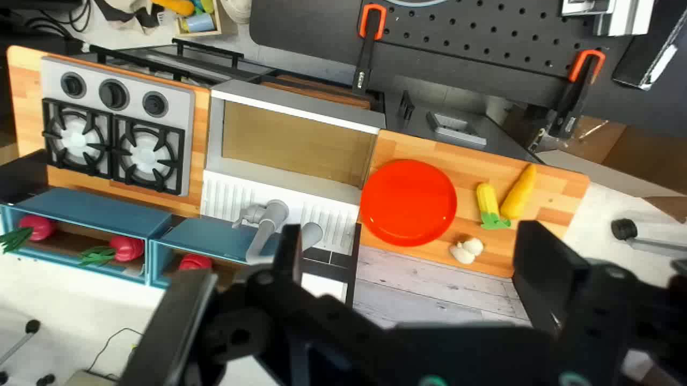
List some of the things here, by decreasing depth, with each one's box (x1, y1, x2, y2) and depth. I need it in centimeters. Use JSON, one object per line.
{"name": "cardboard box", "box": [503, 106, 687, 222], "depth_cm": 102.7}
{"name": "gas stove", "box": [41, 57, 195, 196], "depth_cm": 76.2}
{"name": "red plate", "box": [361, 160, 457, 247], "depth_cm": 75.4}
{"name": "gray faucet", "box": [232, 199, 323, 265], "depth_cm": 75.2}
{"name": "white garlic", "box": [449, 246, 476, 264], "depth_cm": 74.6}
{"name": "white garlic", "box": [462, 238, 484, 256], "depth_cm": 73.0}
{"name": "red radish", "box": [179, 254, 212, 271], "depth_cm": 72.9}
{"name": "red radish", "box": [19, 215, 56, 241], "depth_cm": 72.3}
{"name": "red radish", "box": [109, 235, 144, 262], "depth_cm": 70.5}
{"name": "yellow corn", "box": [476, 183, 499, 216], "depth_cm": 70.0}
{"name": "yellow corn", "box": [501, 164, 537, 220], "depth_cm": 69.9}
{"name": "orange black clamp", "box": [352, 4, 387, 95], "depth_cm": 50.4}
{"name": "black pegboard table", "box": [250, 0, 687, 137], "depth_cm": 49.1}
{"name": "orange black clamp", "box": [549, 50, 605, 139], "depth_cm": 47.1}

